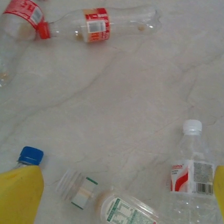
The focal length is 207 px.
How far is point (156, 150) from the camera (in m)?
0.366
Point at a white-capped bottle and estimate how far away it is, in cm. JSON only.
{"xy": [192, 171], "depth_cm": 30.3}
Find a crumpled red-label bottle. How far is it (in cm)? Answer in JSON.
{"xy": [6, 30], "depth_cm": 34.0}
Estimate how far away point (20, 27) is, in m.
0.351
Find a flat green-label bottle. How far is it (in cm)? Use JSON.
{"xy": [114, 208], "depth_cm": 26.4}
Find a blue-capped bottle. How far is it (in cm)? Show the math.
Pixel: (30, 156)
Edges: (19, 156), (39, 164)
Size in pixels = sqrt((39 - 19)**2 + (164 - 156)**2) = 22 px
Actual size ~ 2.9 cm
Distance from the camera = focal length * actual size / size in pixels = 207 * 2.9 / 22 = 27.3 cm
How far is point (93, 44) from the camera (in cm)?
42.5
